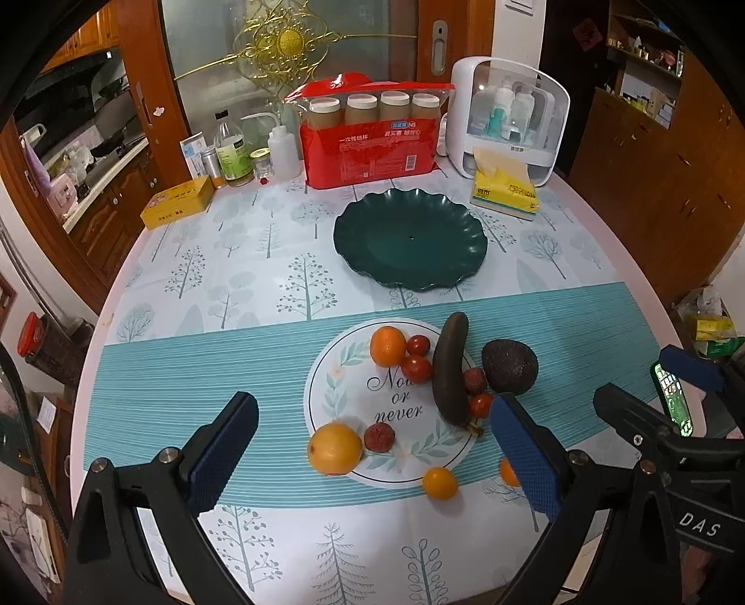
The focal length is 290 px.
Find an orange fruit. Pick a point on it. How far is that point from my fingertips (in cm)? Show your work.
Where the fingertips would meet: pixel (370, 389), depth ≈ 13.1 cm
Orange fruit: pixel (389, 341), depth ≈ 30.2 cm
Forward = object depth − fingertip depth = 30.2 − 13.1 = 17.1 cm
Right of the fingertips ≈ 2.0 cm
Down from the fingertips ≈ -0.7 cm
Total distance = √(forward² + right² + down²) = √(17.1² + 2.0² + (-0.7)²) = 17.2 cm
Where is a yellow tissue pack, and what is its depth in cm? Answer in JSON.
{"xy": [503, 187], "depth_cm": 46.1}
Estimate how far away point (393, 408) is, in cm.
29.9
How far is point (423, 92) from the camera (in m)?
0.426
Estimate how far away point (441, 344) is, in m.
0.309
